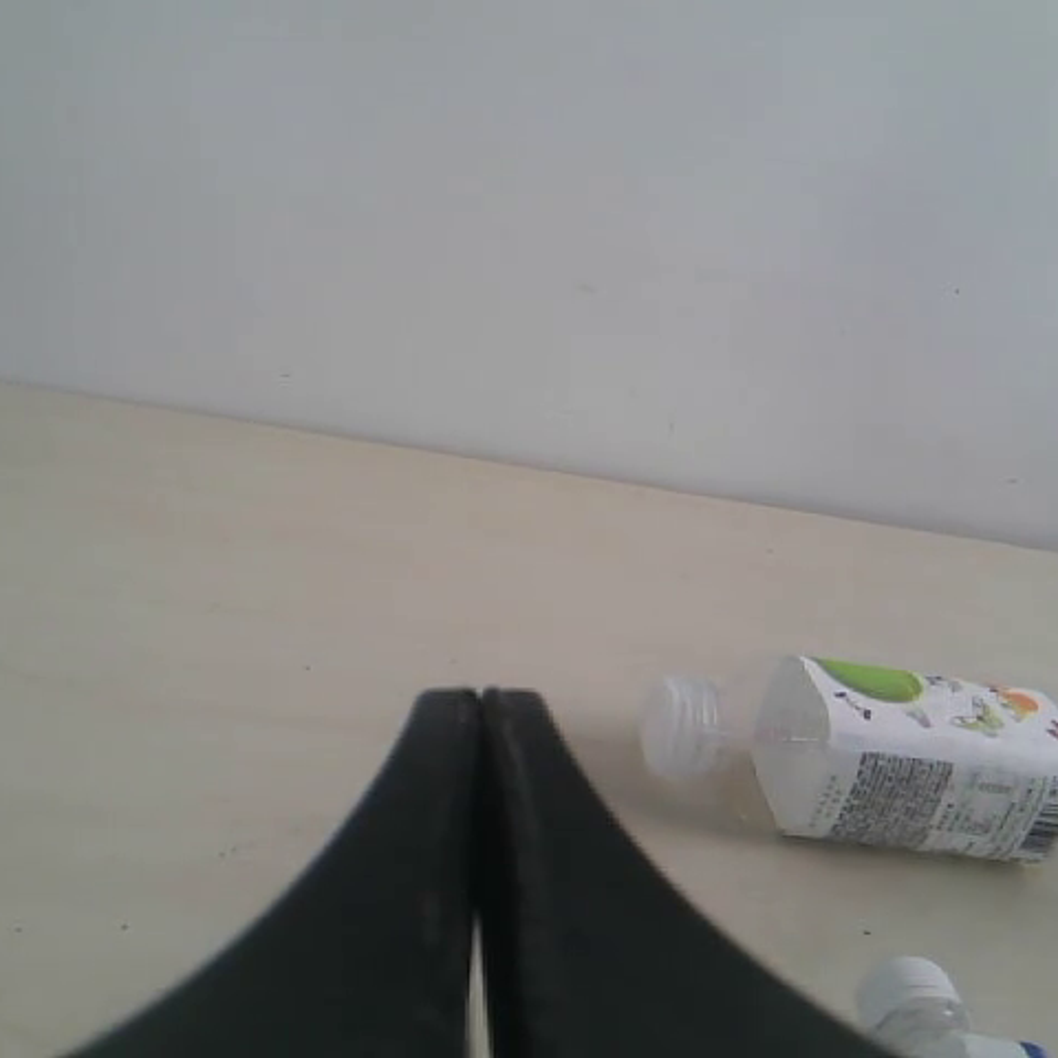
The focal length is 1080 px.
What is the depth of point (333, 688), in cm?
46.5
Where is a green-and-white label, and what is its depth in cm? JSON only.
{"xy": [926, 761], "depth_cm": 41.5}
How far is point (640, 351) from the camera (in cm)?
68.9
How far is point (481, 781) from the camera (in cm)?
9.7
